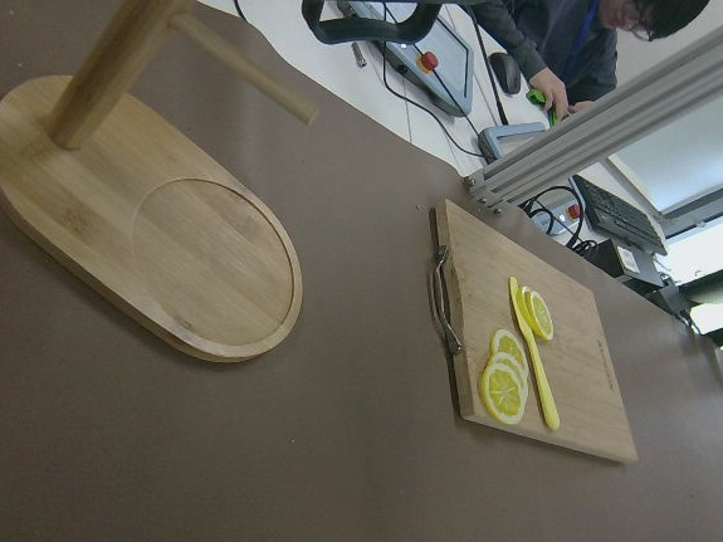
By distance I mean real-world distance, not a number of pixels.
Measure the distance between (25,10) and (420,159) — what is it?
15.81 inches

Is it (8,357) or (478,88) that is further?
(478,88)

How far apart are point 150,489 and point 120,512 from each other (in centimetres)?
1.9

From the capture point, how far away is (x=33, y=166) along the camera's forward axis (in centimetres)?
32.3

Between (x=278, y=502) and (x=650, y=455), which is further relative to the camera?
(x=650, y=455)

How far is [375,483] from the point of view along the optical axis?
0.416 m

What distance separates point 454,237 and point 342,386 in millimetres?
238

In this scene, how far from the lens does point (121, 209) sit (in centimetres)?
35.2

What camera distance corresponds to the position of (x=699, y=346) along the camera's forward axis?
1170 millimetres

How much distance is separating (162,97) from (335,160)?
0.558ft

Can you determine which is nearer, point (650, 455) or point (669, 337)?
point (650, 455)

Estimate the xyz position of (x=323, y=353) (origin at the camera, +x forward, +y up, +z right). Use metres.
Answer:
(0.433, -0.062, -0.028)

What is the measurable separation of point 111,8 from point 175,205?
16.3cm

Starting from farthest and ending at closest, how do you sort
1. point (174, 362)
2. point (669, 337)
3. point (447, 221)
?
1. point (669, 337)
2. point (447, 221)
3. point (174, 362)

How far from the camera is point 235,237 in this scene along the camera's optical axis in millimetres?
408

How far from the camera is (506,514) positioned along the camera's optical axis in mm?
506

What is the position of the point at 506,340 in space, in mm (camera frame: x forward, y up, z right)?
(584, -69, 145)

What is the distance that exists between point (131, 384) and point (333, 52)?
633 mm

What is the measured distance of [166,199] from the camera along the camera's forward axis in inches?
14.92

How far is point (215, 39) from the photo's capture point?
0.269 meters

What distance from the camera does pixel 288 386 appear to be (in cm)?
39.6

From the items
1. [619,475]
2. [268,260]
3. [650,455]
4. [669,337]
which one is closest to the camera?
[268,260]

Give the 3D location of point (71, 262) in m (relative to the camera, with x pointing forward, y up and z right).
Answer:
(0.319, 0.005, -0.157)
